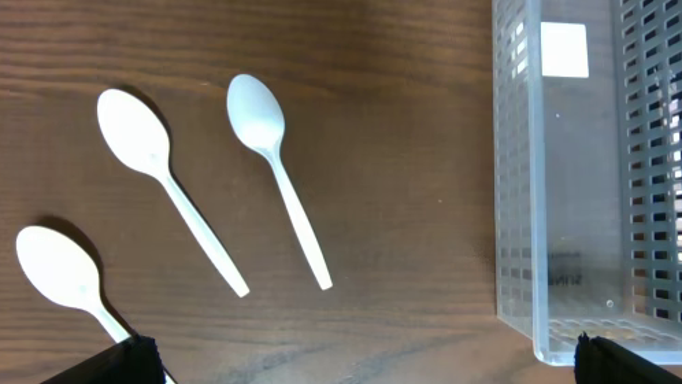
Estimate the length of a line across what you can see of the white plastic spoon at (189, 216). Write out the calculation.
Actual span ≈ 17.0 cm
Edge pixels: (105, 90), (241, 295)
Apparent span = √((241 − 105)² + (295 − 90)²) = 246 px
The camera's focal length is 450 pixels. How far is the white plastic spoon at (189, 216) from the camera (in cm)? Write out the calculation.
Distance from the camera = focal length × actual span ÷ apparent span = 450 × 17.0 ÷ 246 = 31.1 cm
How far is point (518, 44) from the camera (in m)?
0.288
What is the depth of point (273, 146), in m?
0.321
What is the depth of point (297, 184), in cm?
32.4
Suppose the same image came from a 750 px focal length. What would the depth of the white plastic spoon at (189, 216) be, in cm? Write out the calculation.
Distance from the camera = focal length × actual span ÷ apparent span = 750 × 17.0 ÷ 246 = 51.8 cm
